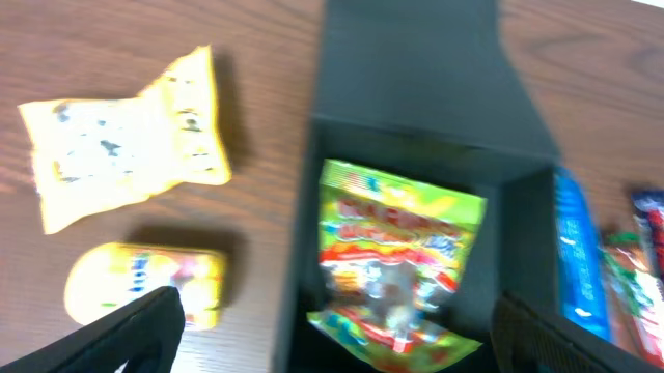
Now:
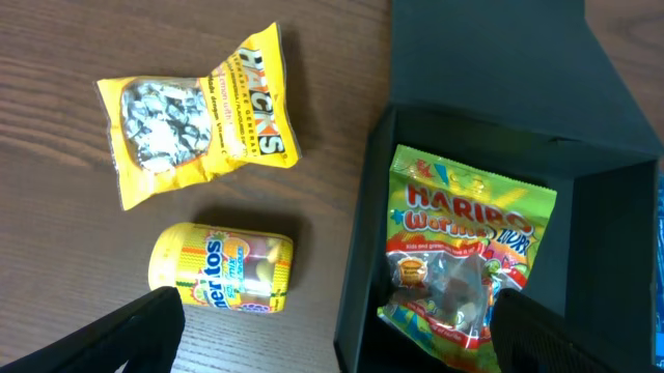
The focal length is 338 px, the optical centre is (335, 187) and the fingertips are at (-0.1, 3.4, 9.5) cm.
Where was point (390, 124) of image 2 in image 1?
[314, 139]
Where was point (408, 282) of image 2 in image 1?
[344, 291]
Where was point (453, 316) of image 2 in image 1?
[385, 321]
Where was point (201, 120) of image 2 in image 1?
[132, 141]
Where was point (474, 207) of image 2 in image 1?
[403, 216]
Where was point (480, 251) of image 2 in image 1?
[410, 257]
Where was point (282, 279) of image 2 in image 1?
[214, 294]
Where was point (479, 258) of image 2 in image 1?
[410, 264]
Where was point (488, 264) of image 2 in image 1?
[417, 269]
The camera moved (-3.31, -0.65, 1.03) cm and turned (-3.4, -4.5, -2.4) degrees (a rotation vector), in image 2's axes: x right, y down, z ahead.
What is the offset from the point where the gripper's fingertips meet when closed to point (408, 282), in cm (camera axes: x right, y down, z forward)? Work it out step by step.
Same point in image 1: (344, 291)
Lens distortion: small
Without the rotation = (344, 291) rotated by (3.4, 4.5, 2.4) degrees = (366, 271)
Parallax in x = 366 - 408 = -42 px
Pixels from centre = 366 - 335 = 31 px
Depth = (focal length * move right - pixels from centre * move ahead) / parallax = (338 * (-3.31) - 31 * 1.03) / (-42) = (-1118.78 - 31.93) / (-42) = -1150.71 / (-42) = 27.4 cm
Right of the camera = (x - centre x) * depth / focal length = (408 - 335) * 27.4 / 338 = 5.9 cm
Down from the camera = (y - centre y) * depth / focal length = (282 - 187) * 27.4 / 338 = 7.7 cm
From the fingertips = (right, down, depth) - fingertips = (5.9, 7.7, 27.4) - (-0.1, 3.4, 9.5) = (6.0, 4.3, 17.9) cm
Would the fingertips close on that exact spot? no
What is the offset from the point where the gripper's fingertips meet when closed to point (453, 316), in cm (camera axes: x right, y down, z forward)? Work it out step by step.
Same point in image 1: (385, 321)
Lens distortion: small
Without the rotation = (385, 321) rotated by (3.4, 4.5, 2.4) degrees = (406, 302)
Parallax in x = 406 - 453 = -47 px
Pixels from centre = 406 - 335 = 71 px
Depth = (focal length * move right - pixels from centre * move ahead) / parallax = (338 * (-3.31) - 71 * 1.03) / (-47) = (-1118.78 - 73.13) / (-47) = -1191.91 / (-47) = 25.4 cm
Right of the camera ≈ 9.0 cm
Down from the camera ≈ 9.8 cm
From the fingertips = (right, down, depth) - fingertips = (9.0, 9.8, 25.4) - (-0.1, 3.4, 9.5) = (9.1, 6.4, 15.9) cm
Would the fingertips close on that exact spot? no
